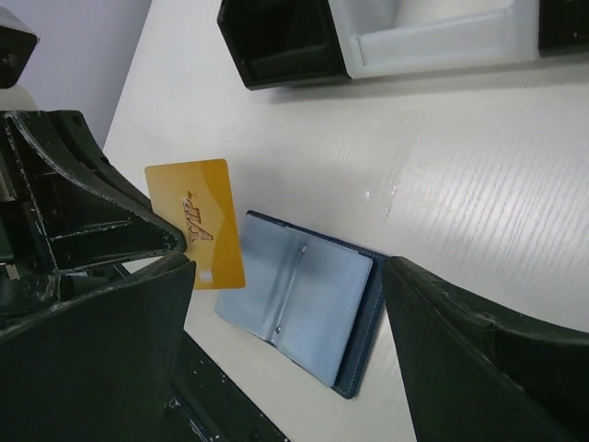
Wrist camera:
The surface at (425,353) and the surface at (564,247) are 14 cm apart.
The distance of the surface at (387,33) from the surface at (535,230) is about 15 cm.
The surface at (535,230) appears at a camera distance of 20 cm.
